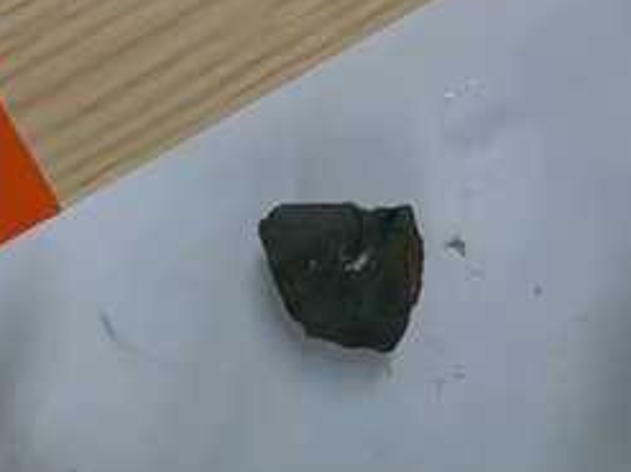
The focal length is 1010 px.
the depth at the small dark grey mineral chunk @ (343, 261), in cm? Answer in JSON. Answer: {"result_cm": 15.0}
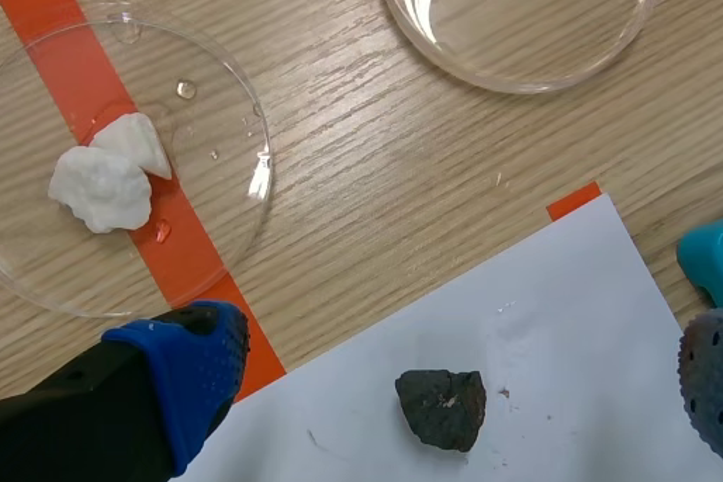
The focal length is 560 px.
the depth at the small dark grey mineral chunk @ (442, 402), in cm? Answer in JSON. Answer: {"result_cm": 15.0}
